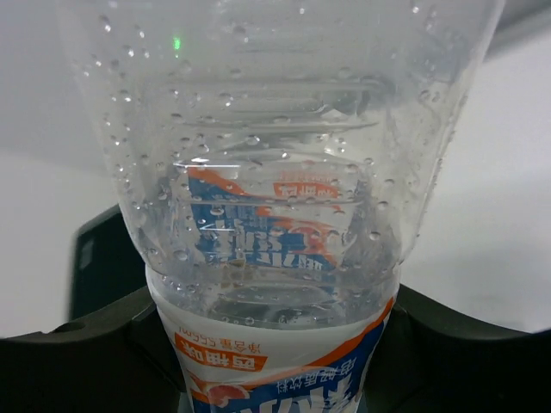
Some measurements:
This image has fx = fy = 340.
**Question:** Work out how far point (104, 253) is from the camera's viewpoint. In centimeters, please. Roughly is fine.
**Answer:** Around 45 centimeters.

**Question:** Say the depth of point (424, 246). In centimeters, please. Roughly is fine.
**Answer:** Around 45 centimeters.

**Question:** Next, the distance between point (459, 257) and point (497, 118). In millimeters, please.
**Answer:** Around 178 millimeters.

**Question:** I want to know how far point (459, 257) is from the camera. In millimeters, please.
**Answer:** Around 423 millimeters.

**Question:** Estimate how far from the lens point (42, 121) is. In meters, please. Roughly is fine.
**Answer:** Around 0.57 meters.

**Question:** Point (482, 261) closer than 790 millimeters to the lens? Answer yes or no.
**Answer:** Yes.

